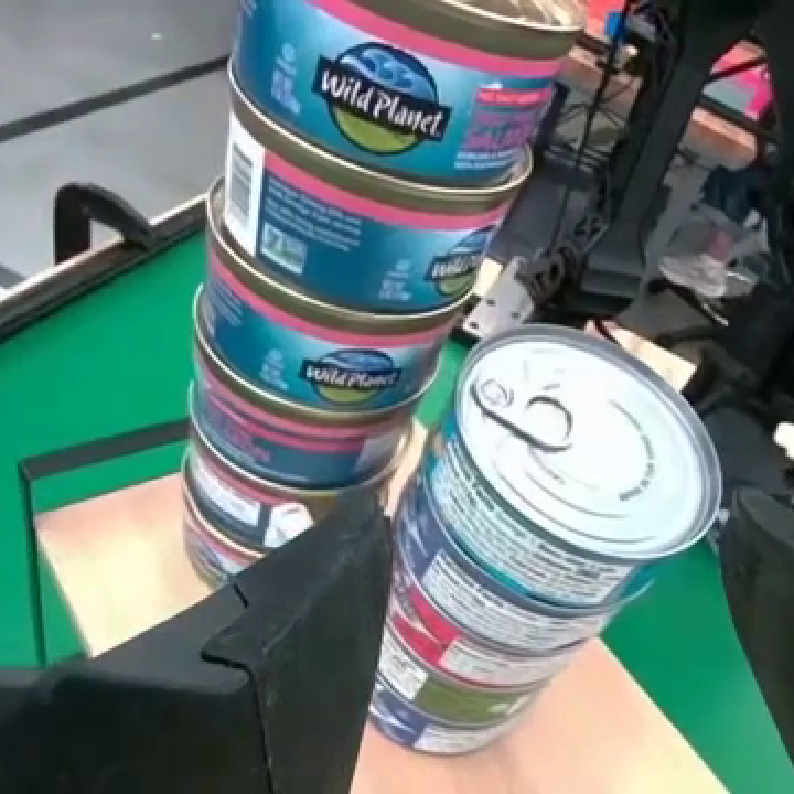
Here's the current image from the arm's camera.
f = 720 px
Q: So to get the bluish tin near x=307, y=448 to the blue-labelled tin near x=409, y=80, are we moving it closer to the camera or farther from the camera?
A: Closer
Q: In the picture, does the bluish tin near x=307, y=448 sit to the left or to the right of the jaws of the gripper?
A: Left
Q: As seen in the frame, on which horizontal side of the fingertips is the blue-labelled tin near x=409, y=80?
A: Left
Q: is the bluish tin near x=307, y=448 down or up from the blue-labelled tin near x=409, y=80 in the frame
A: Down
